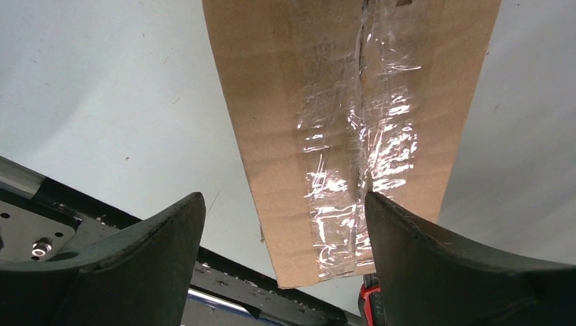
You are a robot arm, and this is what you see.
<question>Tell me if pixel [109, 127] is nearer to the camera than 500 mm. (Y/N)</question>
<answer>Y</answer>
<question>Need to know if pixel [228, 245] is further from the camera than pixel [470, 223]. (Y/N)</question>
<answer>N</answer>
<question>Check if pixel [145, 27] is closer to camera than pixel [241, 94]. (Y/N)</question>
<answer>N</answer>
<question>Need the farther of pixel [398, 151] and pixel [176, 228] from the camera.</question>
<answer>pixel [398, 151]</answer>
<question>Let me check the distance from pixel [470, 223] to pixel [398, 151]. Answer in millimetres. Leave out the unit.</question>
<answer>358</answer>
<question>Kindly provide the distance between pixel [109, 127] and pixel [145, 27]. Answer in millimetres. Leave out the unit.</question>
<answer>81</answer>
